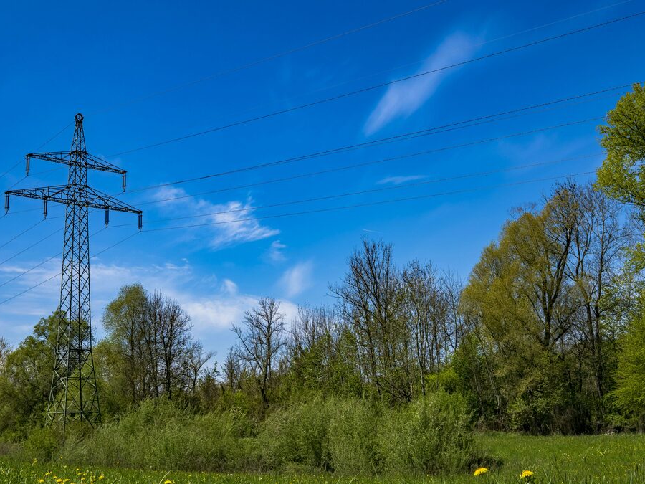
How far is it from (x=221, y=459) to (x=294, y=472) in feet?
13.0

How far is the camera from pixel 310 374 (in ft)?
112

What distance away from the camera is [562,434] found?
112ft

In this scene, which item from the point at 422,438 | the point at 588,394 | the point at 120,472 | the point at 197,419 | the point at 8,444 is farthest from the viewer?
the point at 588,394

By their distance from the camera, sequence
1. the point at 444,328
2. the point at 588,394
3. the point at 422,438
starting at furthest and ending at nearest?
the point at 444,328 > the point at 588,394 > the point at 422,438

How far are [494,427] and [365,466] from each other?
27.2 metres

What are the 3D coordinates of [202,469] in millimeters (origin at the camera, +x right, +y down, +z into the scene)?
(-4106, 7765, 17368)

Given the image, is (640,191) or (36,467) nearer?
(36,467)

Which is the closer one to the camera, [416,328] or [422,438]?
[422,438]

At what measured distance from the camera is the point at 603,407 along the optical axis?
3324 centimetres

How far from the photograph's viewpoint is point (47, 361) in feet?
138

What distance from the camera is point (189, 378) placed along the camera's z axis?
43.2 meters

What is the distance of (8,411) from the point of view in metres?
39.0

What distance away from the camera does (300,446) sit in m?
17.1

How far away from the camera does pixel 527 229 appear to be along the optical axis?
118 feet

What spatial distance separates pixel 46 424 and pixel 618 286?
30.2 meters

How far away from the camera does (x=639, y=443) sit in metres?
18.8

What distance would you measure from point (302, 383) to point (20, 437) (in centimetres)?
1976

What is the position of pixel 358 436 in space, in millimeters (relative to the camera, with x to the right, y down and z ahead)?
(1059, 5709, 15033)

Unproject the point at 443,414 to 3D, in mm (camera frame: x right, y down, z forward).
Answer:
(3321, 4711, 14058)

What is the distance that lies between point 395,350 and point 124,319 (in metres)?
26.4

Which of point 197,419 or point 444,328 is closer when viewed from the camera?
point 197,419

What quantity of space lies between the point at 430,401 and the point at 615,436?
1573 centimetres
